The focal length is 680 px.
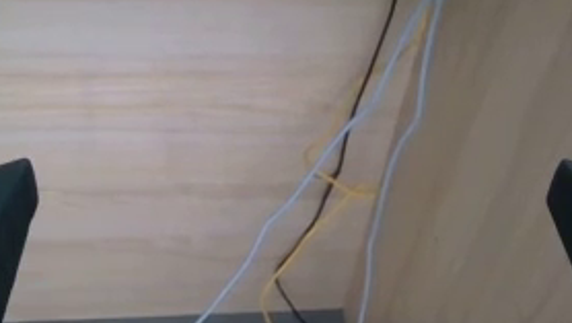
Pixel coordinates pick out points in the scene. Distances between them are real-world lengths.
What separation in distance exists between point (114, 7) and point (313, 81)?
251mm

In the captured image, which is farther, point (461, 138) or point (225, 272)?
point (225, 272)

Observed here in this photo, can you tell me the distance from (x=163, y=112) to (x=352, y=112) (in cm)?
24.0

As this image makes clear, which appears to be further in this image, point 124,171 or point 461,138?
point 124,171

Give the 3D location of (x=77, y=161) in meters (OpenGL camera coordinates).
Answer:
(-0.277, -0.003, -0.882)

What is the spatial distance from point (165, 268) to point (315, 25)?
1.547 ft

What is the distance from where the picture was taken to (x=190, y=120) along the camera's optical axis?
33.87 inches

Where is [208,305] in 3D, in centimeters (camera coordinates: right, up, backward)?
(-13.4, -24.6, -112.8)

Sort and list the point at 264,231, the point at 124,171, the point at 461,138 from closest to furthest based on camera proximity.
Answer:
the point at 461,138
the point at 124,171
the point at 264,231

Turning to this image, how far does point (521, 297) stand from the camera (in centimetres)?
61.1

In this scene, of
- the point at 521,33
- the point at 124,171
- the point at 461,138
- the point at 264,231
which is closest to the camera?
the point at 521,33

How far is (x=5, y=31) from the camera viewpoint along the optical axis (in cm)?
74.0

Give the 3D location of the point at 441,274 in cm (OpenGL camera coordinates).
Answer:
(17.3, -13.1, -77.7)

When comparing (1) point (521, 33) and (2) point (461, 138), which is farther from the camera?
(2) point (461, 138)

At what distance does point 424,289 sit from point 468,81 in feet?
0.844

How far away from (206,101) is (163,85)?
0.058 m

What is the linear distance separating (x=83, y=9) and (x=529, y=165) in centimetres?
48.1

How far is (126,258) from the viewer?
1.025 meters

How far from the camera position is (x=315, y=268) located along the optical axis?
3.578 ft

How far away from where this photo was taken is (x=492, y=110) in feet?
2.176

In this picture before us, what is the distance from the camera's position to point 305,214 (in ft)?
3.283

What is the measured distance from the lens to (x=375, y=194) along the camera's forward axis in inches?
38.68

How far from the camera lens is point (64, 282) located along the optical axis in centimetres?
104.6
